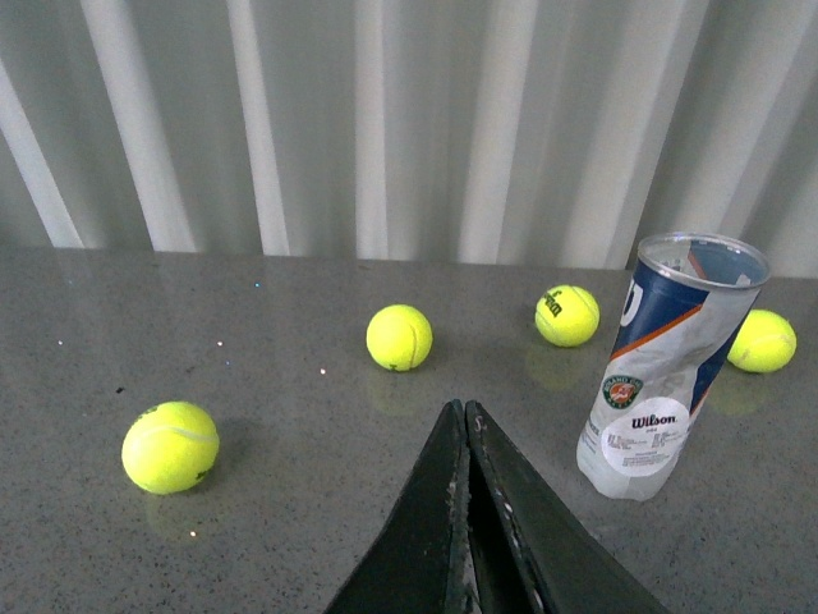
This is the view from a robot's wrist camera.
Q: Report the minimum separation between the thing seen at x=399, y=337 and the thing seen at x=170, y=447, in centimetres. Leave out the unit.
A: 16.7
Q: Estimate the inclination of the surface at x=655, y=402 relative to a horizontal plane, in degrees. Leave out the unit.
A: 90
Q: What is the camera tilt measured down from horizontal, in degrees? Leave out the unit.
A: 32
